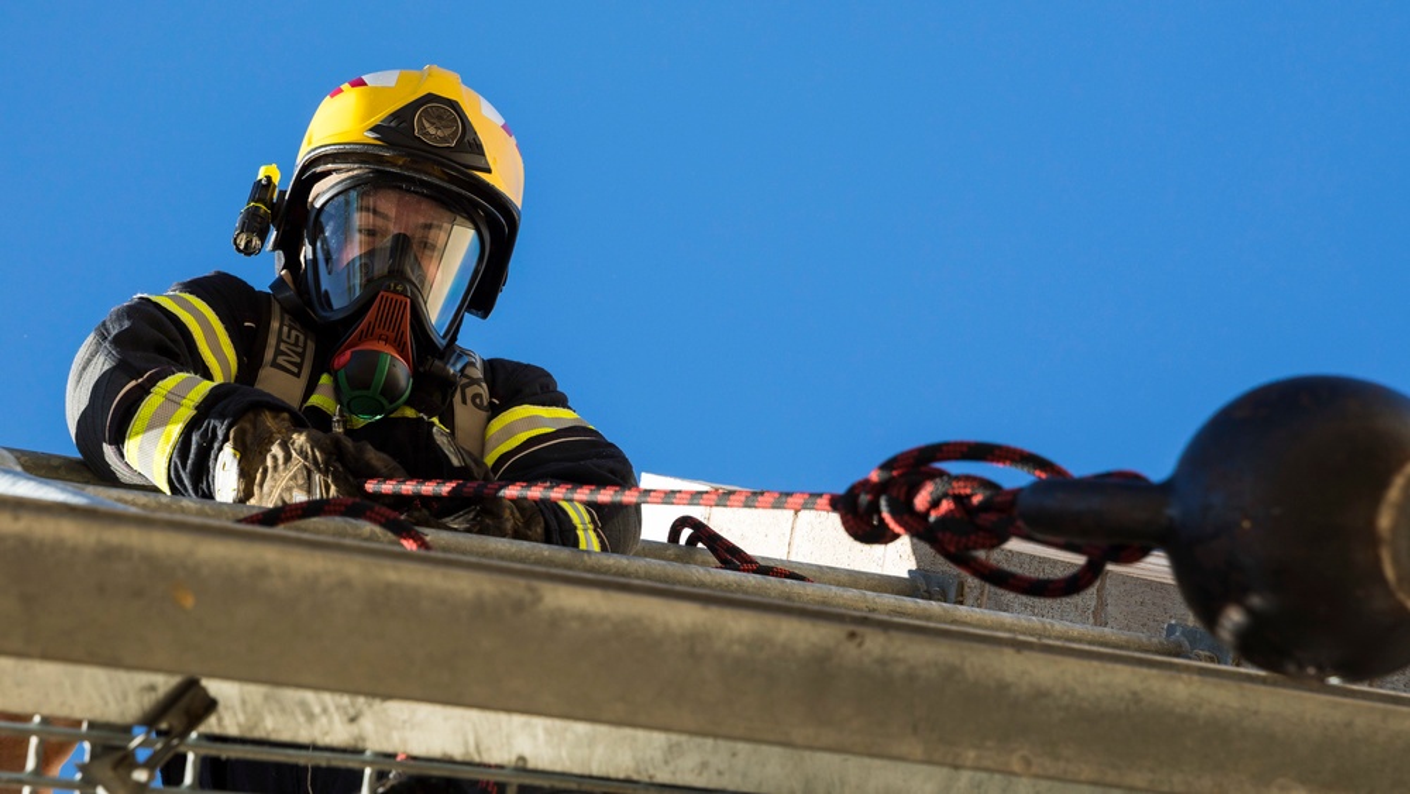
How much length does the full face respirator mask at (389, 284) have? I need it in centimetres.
25.5 centimetres
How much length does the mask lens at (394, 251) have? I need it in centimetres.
18.6 centimetres
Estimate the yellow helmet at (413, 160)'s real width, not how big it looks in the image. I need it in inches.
9.8 inches
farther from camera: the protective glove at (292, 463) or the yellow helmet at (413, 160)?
the yellow helmet
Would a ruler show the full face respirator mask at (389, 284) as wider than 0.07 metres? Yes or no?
yes
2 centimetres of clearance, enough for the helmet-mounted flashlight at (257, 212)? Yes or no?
no
